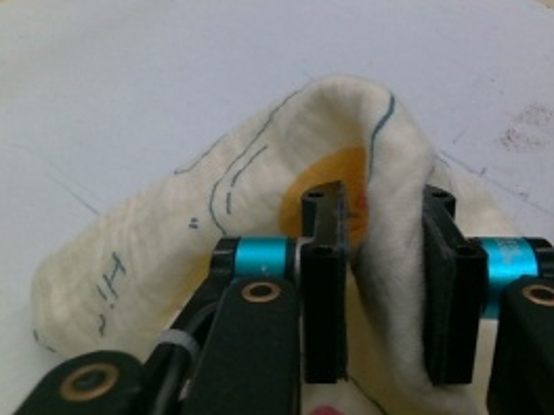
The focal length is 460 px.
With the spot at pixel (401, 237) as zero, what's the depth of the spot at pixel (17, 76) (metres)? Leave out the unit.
0.164
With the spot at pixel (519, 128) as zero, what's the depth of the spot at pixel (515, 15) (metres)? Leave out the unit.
0.069
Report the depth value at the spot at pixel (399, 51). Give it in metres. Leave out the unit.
0.276
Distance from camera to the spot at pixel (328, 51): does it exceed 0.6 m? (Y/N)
N
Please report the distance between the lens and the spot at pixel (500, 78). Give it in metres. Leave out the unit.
0.264
